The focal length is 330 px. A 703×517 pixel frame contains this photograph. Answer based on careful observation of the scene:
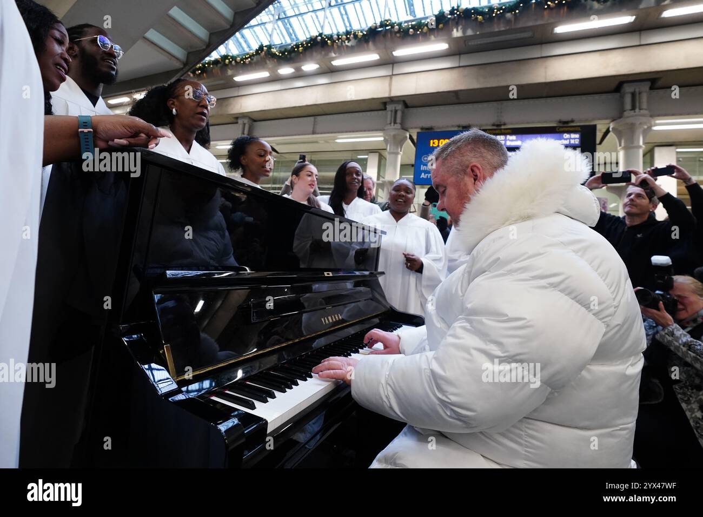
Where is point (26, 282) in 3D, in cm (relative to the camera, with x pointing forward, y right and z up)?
(78, -76, -6)

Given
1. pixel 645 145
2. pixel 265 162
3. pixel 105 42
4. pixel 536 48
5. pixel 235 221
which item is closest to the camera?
pixel 235 221

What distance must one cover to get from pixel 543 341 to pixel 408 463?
57 centimetres

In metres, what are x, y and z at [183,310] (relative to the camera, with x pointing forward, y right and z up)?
(1.14, -0.58, -0.18)

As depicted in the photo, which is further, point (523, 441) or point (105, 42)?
point (105, 42)

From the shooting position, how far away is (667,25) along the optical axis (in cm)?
635

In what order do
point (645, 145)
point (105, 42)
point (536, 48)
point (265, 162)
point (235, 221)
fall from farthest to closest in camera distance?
point (645, 145)
point (536, 48)
point (265, 162)
point (105, 42)
point (235, 221)

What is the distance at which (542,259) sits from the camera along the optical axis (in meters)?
0.93

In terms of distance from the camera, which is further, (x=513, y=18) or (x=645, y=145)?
(x=645, y=145)

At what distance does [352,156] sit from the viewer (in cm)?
1242

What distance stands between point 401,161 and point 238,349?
13.0 m

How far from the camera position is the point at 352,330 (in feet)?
6.39

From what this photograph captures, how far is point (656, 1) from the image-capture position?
5758 millimetres

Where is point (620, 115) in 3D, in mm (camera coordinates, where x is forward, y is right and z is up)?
(7219, 5884, 3122)

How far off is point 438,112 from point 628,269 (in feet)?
22.5

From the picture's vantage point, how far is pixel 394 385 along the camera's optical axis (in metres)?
1.05

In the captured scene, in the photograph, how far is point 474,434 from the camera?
108 centimetres

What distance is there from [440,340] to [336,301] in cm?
84

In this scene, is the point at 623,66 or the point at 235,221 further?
the point at 623,66

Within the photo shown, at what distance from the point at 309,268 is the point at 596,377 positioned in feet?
4.55

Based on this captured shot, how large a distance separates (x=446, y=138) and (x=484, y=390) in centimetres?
844

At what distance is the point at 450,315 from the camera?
3.92ft

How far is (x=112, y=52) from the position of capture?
204 cm
